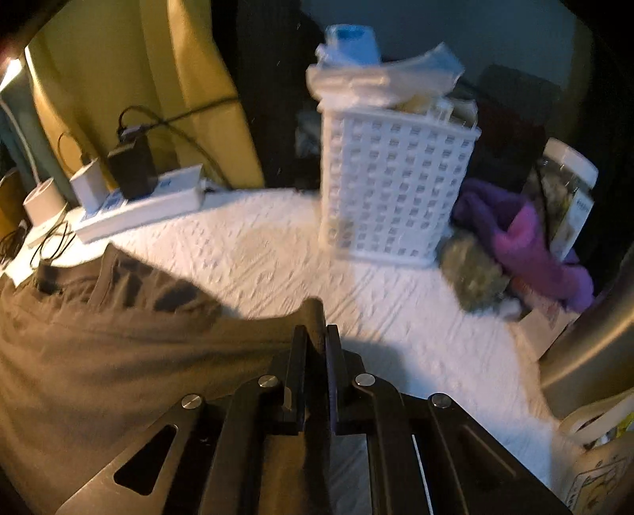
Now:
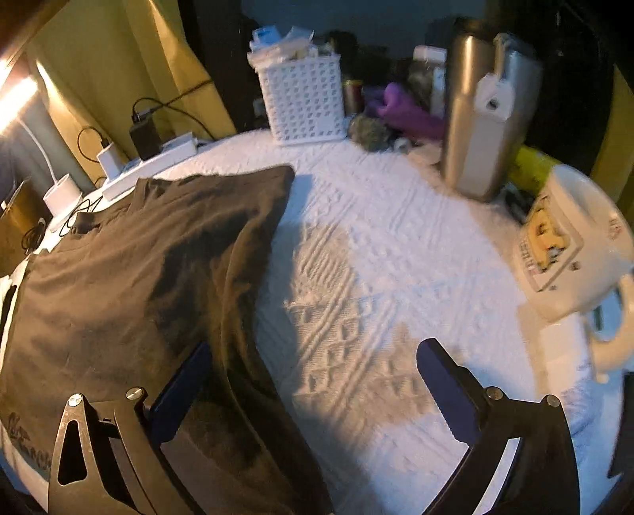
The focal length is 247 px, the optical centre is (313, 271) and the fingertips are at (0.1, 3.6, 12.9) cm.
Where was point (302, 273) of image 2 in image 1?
out of view
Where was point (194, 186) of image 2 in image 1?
[179, 331]
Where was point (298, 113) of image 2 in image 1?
[377, 212]
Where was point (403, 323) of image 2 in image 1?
out of view
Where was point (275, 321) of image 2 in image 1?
out of view
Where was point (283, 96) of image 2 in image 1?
[362, 176]
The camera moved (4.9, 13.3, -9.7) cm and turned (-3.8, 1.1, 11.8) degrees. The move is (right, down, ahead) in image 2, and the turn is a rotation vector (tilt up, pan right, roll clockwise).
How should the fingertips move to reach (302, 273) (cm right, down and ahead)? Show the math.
In image 1: out of view, so can't triangulate
Depth by eye ≈ 16.6 cm
Right of the camera = (x - centre x) * depth / focal length = (302 - 313) * 16.6 / 247 = -0.7 cm
Down from the camera = (y - centre y) * depth / focal length = (273 - 271) * 16.6 / 247 = 0.1 cm
From the fingertips = (right, down, depth) - fingertips = (-0.7, 0.1, 16.6) - (0.1, 3.6, 12.9) = (-0.8, -3.5, 3.7) cm
Would closing now pinch that exact spot? no
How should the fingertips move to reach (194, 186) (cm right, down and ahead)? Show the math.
In image 1: (179, 331)
Lens distortion: too large to triangulate
Depth by eye ≈ 22.4 cm
Right of the camera ≈ -12.4 cm
Down from the camera ≈ -8.8 cm
From the fingertips = (right, down, depth) - fingertips = (-12.4, -8.8, 22.4) - (0.1, 3.6, 12.9) = (-12.5, -12.4, 9.5) cm
Would closing now pinch that exact spot? no
